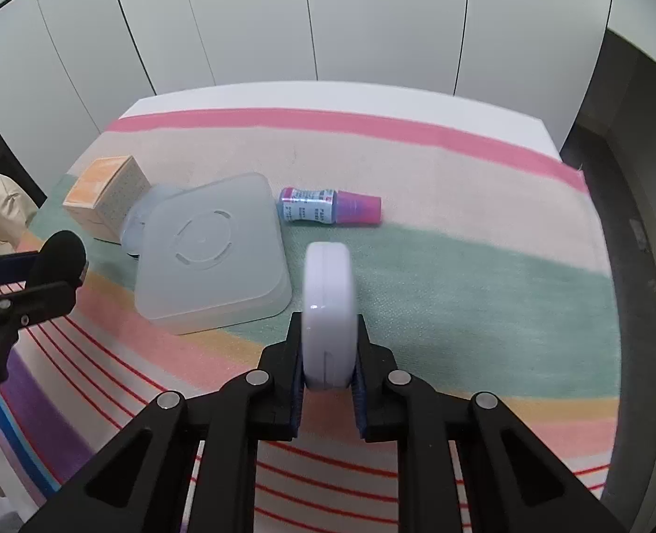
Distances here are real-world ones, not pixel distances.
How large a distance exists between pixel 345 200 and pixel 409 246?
0.04 meters

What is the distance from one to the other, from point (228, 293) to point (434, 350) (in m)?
0.10

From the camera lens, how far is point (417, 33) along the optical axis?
1.972ft

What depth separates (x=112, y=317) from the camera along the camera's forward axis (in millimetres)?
145

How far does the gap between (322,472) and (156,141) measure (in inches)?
12.12

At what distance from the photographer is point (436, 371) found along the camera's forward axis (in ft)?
0.40

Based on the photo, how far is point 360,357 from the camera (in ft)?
0.30

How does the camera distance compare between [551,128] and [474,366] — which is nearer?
[474,366]

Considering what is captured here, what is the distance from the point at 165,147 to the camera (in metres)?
0.23

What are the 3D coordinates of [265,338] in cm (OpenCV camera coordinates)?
(-3.0, 3.5, 13.6)

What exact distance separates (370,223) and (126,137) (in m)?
0.30

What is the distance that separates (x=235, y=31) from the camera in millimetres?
733

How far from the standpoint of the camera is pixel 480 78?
0.65 meters

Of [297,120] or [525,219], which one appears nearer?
[525,219]

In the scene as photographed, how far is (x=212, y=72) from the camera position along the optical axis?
92.1 centimetres

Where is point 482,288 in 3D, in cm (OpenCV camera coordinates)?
(8.3, 1.3, 13.9)

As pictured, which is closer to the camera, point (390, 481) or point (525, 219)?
point (390, 481)

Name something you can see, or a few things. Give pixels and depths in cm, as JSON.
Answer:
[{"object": "small pink-capped bottle", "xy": [329, 207], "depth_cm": 15.5}, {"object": "white round compact", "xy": [327, 309], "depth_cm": 8.5}]
